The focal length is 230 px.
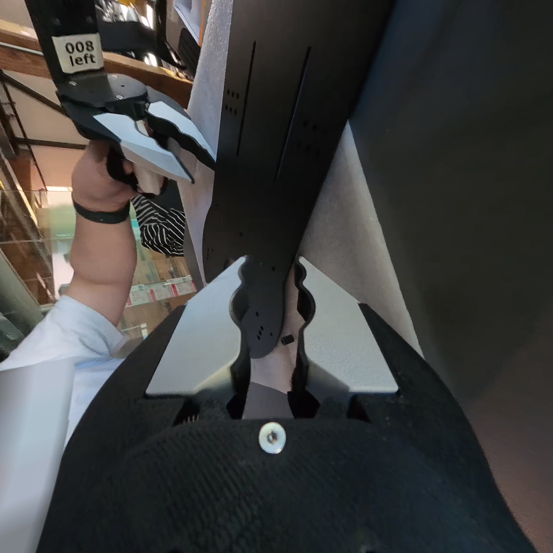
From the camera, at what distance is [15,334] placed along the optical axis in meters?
3.38

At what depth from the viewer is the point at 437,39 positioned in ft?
0.26

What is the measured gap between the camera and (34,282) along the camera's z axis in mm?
3580

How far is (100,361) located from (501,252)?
504mm

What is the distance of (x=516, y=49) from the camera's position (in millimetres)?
66

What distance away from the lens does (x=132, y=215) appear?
119.76 inches

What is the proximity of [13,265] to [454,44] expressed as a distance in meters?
5.05

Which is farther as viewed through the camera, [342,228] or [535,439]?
[342,228]

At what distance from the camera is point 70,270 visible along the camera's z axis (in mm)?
2452

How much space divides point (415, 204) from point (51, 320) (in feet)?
1.65

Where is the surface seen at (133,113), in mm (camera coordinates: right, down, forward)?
(-143, -163, 232)

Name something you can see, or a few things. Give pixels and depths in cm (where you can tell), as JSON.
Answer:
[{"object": "dark grey tabletop", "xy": [448, 179], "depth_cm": 8.4}, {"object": "plate", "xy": [269, 149], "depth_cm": 15.4}, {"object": "foam sheet", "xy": [329, 269]}, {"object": "small black standoff", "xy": [286, 340], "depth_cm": 17.0}]

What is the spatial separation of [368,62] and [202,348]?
0.13m

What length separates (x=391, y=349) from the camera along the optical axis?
0.246 ft

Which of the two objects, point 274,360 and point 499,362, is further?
point 274,360

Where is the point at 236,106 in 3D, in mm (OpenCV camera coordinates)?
(-30, -127, 175)

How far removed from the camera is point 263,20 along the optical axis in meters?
0.14

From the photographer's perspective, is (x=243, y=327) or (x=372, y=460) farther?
(x=243, y=327)
